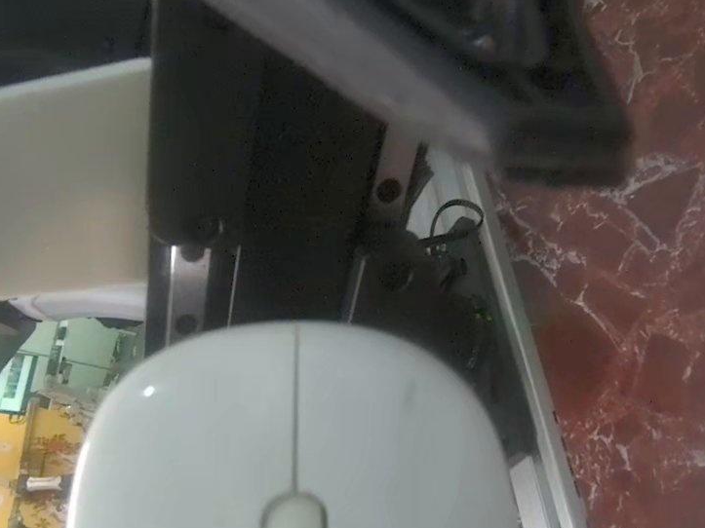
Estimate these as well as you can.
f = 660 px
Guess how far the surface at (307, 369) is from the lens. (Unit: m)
0.08 metres
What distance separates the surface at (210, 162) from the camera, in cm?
13 centimetres
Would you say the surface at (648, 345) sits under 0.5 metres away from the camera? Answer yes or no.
yes
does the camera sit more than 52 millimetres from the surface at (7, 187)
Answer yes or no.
yes
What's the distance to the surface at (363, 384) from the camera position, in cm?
8 centimetres
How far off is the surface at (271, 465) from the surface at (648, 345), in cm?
34 centimetres
